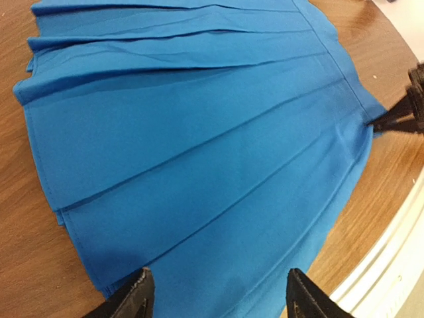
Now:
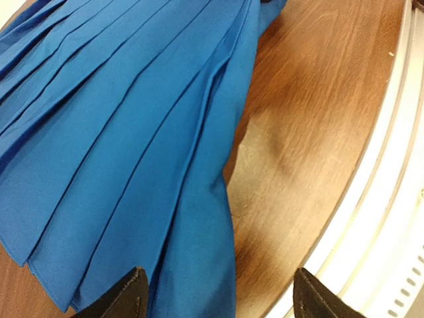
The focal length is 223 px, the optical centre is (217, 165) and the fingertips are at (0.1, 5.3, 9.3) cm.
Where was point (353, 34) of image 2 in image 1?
[397, 162]
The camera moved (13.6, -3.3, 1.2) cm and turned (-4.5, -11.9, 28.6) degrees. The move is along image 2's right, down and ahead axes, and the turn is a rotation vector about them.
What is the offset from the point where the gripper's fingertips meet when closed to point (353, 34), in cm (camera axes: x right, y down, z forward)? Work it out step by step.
Same point in image 1: (397, 162)
Lens distortion: too large to triangulate
Depth by eye ≈ 18.7 cm
Right of the camera ≈ 15.2 cm
Down from the camera ≈ -14.7 cm
Offset = (right, down, depth) - fingertips = (15.2, -14.7, 18.7) - (0.1, 5.3, 9.3) = (15.1, -20.0, 9.4) cm
Is that point where the fingertips would close? no
